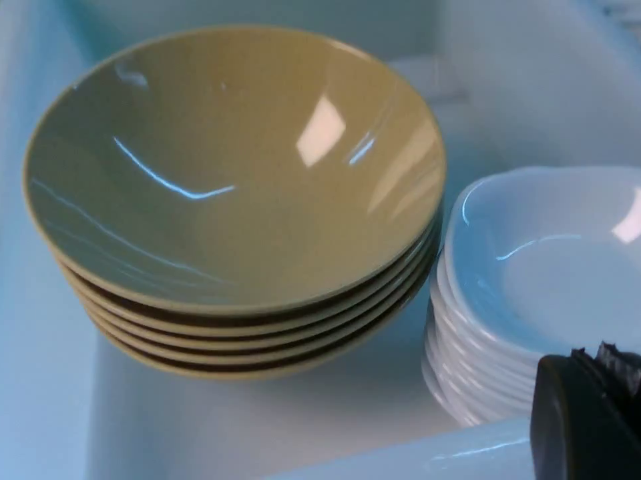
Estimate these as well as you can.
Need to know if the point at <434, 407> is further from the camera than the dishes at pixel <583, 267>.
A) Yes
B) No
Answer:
A
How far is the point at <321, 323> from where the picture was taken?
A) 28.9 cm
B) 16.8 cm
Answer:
A
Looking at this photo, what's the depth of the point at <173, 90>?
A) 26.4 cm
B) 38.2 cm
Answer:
B
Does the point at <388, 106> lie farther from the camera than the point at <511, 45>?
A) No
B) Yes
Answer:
A
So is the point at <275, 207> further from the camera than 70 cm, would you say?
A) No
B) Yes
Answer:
A
